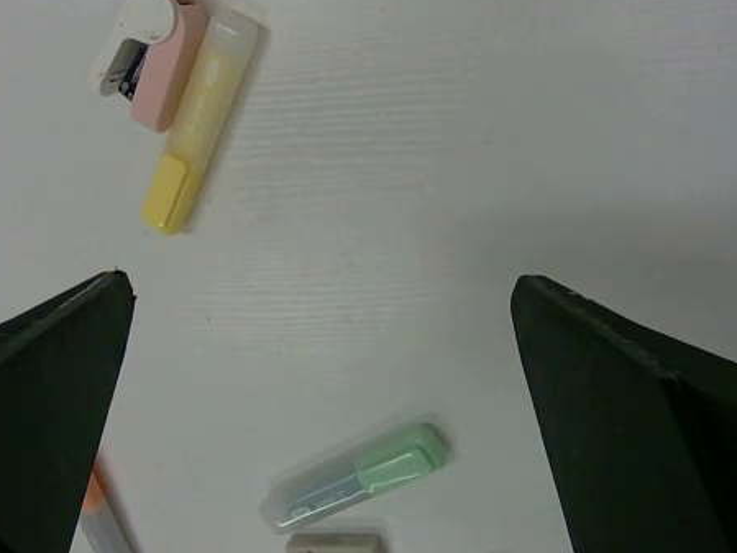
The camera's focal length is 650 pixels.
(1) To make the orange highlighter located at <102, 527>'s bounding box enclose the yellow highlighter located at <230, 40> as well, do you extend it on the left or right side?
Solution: right
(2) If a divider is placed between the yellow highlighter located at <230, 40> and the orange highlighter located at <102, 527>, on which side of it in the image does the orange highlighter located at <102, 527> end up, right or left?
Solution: left
